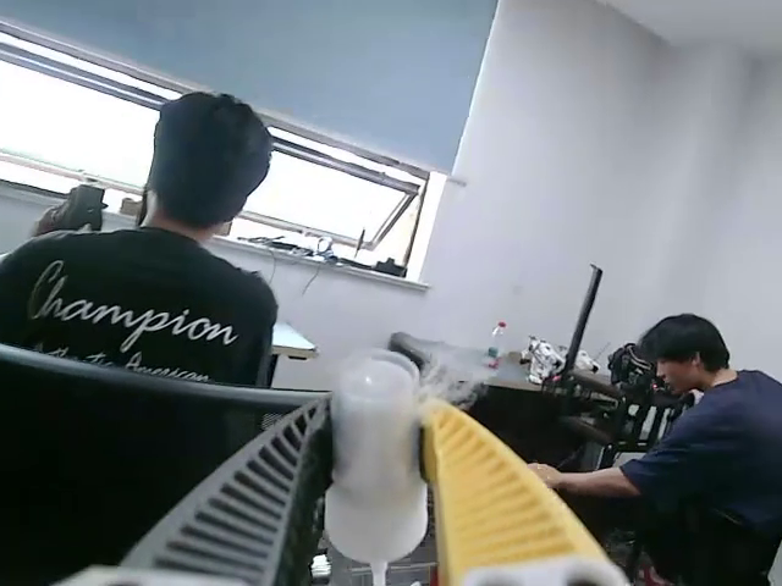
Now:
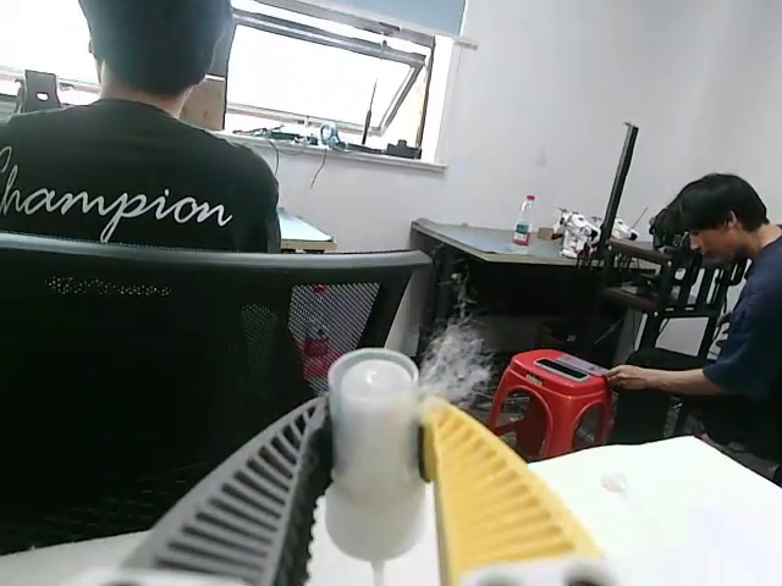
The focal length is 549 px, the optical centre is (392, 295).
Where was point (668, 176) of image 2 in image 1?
[631, 315]
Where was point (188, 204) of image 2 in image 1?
[202, 324]
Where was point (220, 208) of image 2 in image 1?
[229, 328]
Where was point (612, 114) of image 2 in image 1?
[582, 255]
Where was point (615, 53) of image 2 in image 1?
[586, 203]
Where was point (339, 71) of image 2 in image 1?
[340, 194]
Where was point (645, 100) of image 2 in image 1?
[612, 246]
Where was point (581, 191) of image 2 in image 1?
[550, 320]
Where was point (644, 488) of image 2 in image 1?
out of view
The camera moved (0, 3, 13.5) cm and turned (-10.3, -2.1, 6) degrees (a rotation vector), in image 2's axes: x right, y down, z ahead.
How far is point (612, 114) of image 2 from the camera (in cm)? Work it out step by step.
Match in image 1: (582, 255)
Lens distortion: small
Without the rotation = (582, 255) rotated by (10.3, 2.1, -6) degrees = (601, 130)
Shift in y = 130 - 114 = 16 px
Pixels from centre = 130 - 295 = -165 px
Depth = (focal length * move down - pixels from centre * move ahead) / shift = (549 * 3 - (-165) * 13.5) / 16 = (1647 - (-2227.5)) / 16 = 3874.5 / 16 = 242.2 cm
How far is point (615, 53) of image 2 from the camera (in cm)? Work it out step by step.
Match in image 1: (586, 203)
Lens distortion: small
Without the rotation = (586, 203) rotated by (10.3, 2.1, -6) degrees = (603, 73)
Shift in y = 73 - 53 = 20 px
Pixels from centre = 73 - 295 = -222 px
Depth = (focal length * move down - pixels from centre * move ahead) / shift = (549 * 3 - (-222) * 13.5) / 20 = (1647 - (-2997)) / 20 = 4644 / 20 = 232.2 cm
